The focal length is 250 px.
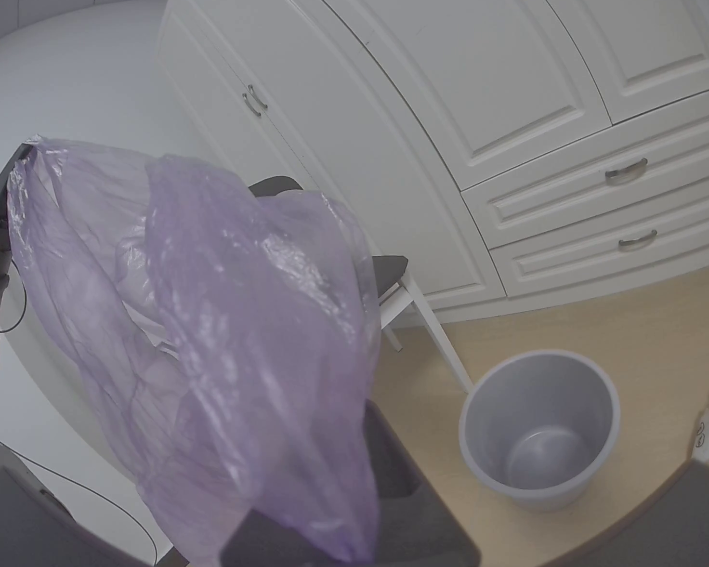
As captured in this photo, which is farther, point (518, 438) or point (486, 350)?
point (486, 350)

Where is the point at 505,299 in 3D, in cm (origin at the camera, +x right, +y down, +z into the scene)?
(48.1, 5.5, 72.6)

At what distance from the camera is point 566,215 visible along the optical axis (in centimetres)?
48.1

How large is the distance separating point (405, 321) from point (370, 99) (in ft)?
2.67

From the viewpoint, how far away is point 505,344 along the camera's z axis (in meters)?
0.68

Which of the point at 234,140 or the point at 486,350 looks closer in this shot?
the point at 486,350

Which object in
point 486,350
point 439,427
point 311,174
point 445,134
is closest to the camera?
point 445,134

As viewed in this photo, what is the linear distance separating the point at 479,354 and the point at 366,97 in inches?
31.38

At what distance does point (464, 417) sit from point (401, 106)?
2.183 feet

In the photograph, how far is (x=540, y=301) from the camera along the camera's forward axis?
0.67 metres

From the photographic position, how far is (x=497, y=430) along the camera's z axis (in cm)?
39.4

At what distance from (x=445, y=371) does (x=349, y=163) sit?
0.70 m

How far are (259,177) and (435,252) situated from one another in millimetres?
728

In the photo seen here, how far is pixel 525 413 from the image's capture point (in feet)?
1.31

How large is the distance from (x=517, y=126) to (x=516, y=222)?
0.24 meters

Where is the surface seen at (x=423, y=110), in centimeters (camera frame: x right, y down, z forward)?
(16.8, -40.9, 50.8)

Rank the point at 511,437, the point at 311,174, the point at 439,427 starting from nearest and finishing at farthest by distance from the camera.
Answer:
the point at 511,437 → the point at 439,427 → the point at 311,174

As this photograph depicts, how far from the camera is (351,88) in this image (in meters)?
0.54

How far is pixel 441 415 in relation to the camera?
24.26 inches

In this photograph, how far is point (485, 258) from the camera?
0.68m

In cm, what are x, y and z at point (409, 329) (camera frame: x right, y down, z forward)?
(23.4, 19.5, 103.7)

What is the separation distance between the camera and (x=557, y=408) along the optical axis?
364 mm

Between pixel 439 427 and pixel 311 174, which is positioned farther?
pixel 311 174
